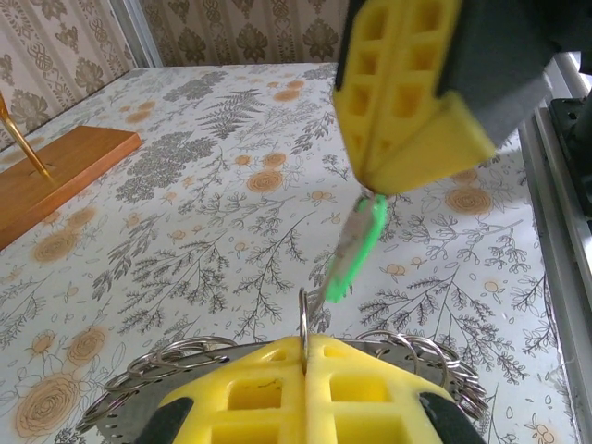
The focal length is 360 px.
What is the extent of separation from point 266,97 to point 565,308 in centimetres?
46.0

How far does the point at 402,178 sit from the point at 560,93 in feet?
1.475

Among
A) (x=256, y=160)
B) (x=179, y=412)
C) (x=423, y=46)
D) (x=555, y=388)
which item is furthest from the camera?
(x=256, y=160)

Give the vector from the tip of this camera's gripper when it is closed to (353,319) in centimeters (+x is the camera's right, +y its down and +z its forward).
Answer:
(3.6, 3.4, 15.9)

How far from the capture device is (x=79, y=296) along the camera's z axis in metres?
0.303

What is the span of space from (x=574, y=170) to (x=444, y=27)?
0.312 meters

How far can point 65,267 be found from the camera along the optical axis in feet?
1.089

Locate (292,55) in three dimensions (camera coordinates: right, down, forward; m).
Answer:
(-0.012, -0.321, 0.692)

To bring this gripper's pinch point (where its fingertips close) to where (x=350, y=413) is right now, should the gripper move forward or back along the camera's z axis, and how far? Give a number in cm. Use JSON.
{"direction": "back", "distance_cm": 3.4}

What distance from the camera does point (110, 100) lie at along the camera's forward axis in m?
0.642

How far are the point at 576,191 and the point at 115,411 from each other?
37.2cm

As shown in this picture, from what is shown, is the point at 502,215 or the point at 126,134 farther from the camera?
the point at 126,134

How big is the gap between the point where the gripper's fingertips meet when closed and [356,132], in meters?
0.073

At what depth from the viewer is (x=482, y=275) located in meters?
0.264

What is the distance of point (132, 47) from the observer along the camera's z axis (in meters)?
0.764

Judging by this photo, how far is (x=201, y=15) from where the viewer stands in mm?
701

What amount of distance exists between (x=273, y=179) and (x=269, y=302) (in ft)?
0.517

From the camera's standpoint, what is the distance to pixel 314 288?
0.908 feet

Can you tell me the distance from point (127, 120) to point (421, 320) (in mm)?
528

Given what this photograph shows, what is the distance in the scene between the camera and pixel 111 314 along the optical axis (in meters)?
0.284

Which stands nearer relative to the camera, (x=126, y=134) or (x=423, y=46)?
(x=423, y=46)

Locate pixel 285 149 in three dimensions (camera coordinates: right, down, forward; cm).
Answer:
(-1.7, -8.8, 43.2)

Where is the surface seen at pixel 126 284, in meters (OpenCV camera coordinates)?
(-0.148, 0.053, 0.306)

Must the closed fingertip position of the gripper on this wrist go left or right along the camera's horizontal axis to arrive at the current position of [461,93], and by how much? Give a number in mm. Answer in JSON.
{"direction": "right", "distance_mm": 42}

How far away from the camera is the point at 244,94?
57.2cm

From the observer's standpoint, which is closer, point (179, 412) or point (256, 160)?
point (179, 412)

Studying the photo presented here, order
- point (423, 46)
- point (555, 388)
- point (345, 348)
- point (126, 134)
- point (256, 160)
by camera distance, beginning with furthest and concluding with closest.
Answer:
point (126, 134)
point (256, 160)
point (555, 388)
point (423, 46)
point (345, 348)
